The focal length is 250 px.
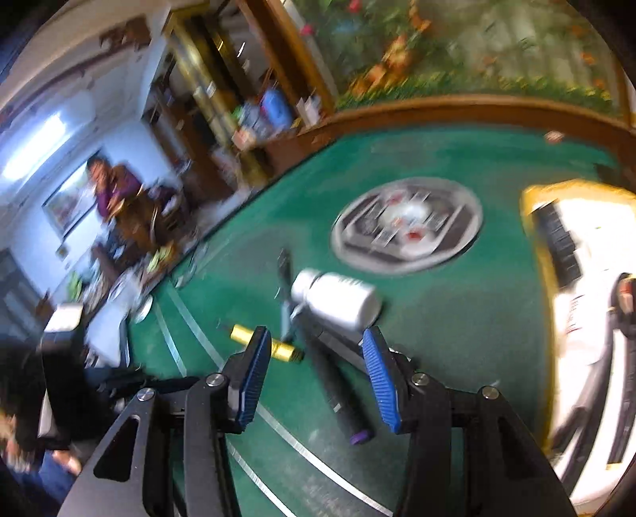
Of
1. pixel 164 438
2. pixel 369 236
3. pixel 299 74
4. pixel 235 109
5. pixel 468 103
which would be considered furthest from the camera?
pixel 235 109

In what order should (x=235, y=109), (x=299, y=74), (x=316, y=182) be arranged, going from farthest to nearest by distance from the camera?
1. (x=235, y=109)
2. (x=299, y=74)
3. (x=316, y=182)

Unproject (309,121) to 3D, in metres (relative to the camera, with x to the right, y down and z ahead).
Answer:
(-0.055, -1.006, 1.469)

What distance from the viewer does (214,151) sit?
3.402 m

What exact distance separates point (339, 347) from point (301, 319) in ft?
0.148

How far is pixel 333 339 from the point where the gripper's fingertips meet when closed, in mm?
54

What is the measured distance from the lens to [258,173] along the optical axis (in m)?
2.188

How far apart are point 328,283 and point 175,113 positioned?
412.6 centimetres

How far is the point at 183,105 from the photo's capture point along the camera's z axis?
111.28 inches

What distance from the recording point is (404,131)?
0.569m

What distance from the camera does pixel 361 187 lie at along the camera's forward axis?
399 millimetres

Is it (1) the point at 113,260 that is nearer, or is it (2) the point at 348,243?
(2) the point at 348,243

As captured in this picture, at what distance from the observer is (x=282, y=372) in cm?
19.9

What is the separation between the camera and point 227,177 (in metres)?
3.559

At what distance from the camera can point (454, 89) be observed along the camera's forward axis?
83.2 cm

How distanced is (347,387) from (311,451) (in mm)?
56

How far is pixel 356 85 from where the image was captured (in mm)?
1149

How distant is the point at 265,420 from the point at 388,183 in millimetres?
369

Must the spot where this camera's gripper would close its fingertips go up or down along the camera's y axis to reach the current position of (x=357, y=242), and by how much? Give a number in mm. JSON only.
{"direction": "up", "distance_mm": 67}

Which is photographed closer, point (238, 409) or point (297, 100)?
point (238, 409)

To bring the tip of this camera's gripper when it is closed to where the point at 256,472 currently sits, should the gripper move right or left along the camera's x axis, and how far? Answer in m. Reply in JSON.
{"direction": "left", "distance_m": 0.047}

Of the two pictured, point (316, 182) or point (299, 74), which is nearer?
point (316, 182)

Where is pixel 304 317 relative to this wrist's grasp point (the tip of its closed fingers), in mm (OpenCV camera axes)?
(-12, 6, 73)

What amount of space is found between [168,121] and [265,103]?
253.0cm

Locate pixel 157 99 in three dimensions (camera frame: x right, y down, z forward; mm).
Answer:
(-2477, -2608, 2489)

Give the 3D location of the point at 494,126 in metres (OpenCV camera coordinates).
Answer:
(0.440, -0.350, 0.410)

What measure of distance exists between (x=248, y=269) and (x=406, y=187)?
268mm
